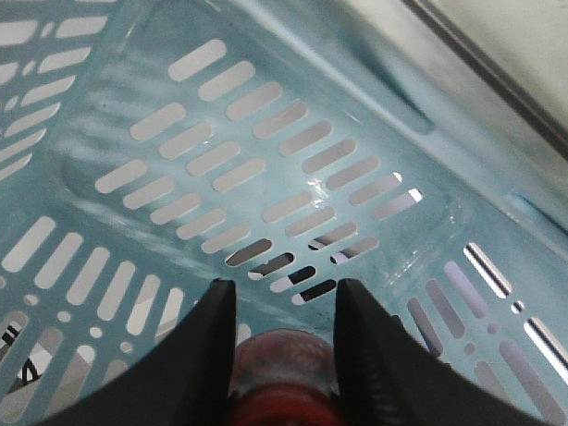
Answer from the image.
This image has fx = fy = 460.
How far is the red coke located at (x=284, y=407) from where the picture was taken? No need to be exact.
0.09 m
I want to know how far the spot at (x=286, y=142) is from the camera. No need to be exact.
0.27 m
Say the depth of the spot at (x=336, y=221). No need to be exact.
0.30 m
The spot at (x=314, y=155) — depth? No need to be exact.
0.28 m
